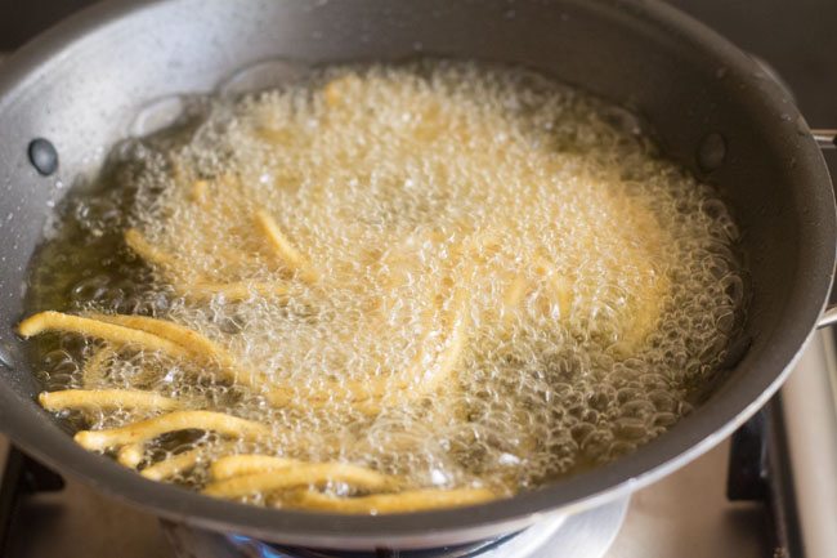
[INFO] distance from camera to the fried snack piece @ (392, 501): 50 centimetres
